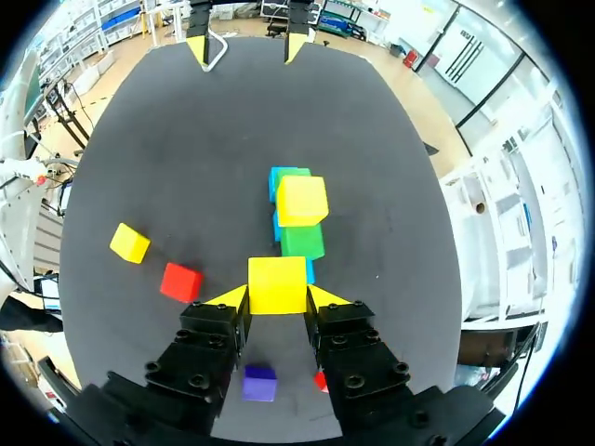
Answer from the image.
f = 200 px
Q1. Next, the distance between the spot at (x=198, y=228) and the spot at (x=238, y=100).
1: 0.687 meters
2: 0.118 meters
3: 0.382 meters
4: 0.212 meters
A1. 4

Q2. Next, the distance between the spot at (x=333, y=328) and the spot at (x=159, y=239).
1: 0.197 meters
2: 0.108 meters
A2. 1

Q3. Next, the distance between the spot at (x=286, y=330) and the spot at (x=322, y=381).
1: 0.078 meters
2: 0.144 meters
A3. 1

Q4. In terms of depth, which comes first from the camera: the spot at (x=322, y=381) or the spot at (x=179, y=68)?
1: the spot at (x=179, y=68)
2: the spot at (x=322, y=381)
A4. 2

Q5. Is the spot at (x=333, y=328) farther from the camera than the spot at (x=198, y=228)?
1: No
2: Yes
A5. 1

Q6. The spot at (x=286, y=330) and the spot at (x=238, y=100): which one is nearer to the camera?
1: the spot at (x=286, y=330)
2: the spot at (x=238, y=100)
A6. 1

Q7. From this vantage point, how far off is the spot at (x=159, y=239)?
1: 0.185 meters
2: 0.131 meters
A7. 1

